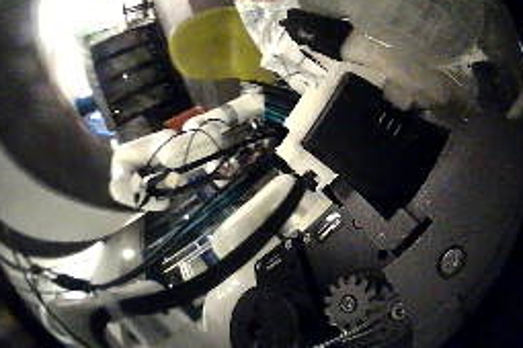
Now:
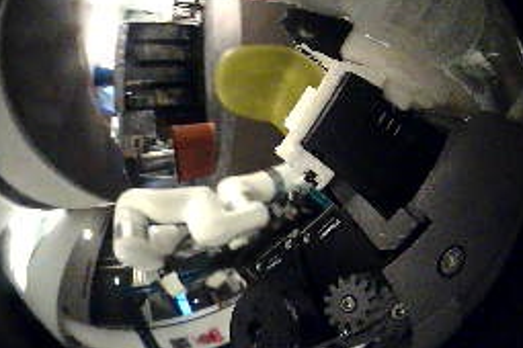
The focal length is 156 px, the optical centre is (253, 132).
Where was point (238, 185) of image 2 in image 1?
[196, 121]
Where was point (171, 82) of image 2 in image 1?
[148, 84]
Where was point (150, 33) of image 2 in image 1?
[113, 48]
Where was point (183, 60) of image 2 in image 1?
[150, 59]
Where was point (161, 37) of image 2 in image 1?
[123, 47]
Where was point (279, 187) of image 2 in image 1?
[233, 115]
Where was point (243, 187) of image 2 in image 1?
[199, 122]
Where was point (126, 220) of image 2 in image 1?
[118, 169]
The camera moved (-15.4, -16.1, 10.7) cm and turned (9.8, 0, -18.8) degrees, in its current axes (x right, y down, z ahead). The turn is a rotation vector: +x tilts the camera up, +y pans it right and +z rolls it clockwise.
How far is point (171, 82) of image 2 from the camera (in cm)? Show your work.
Same point in image 1: (148, 84)
Lens distortion: too large to triangulate
Estimated depth ≈ 292.7 cm
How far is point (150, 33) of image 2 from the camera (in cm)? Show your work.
Same point in image 1: (113, 48)
Lens distortion: too large to triangulate
Estimated depth ≈ 242.5 cm
